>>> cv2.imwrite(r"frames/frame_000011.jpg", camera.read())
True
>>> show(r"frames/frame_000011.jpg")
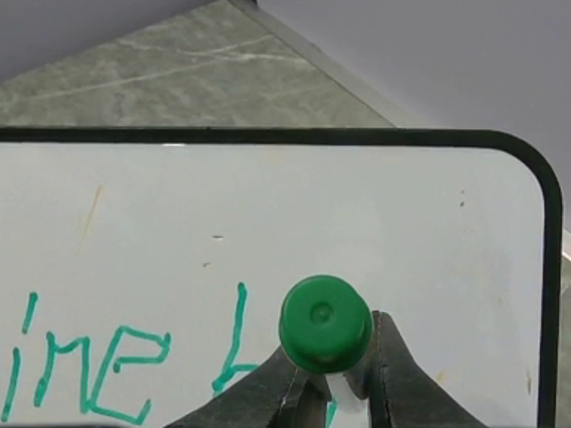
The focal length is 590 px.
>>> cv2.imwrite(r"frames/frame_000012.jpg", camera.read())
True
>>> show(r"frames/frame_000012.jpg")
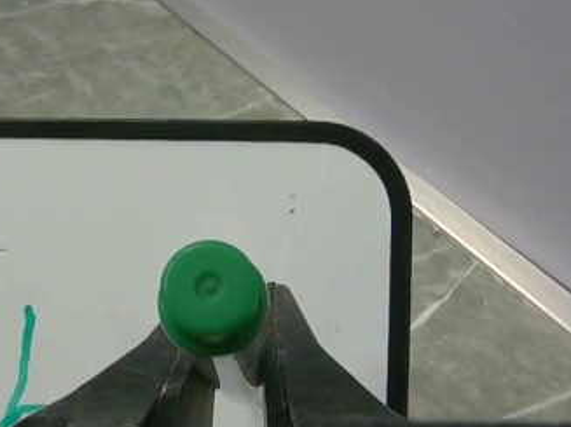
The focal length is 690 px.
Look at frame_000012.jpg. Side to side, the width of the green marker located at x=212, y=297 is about 1.5 cm.
